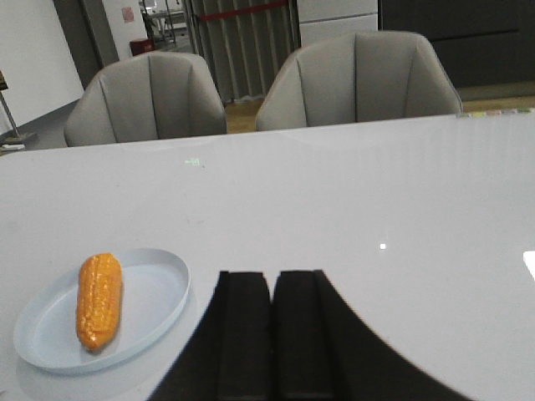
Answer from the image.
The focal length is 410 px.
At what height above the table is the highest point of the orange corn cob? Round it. approx. 4 centimeters
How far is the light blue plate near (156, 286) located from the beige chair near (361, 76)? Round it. approx. 77 centimeters
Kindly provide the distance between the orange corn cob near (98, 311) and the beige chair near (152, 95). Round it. approx. 97 centimeters
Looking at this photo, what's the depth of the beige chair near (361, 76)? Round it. approx. 103 centimeters
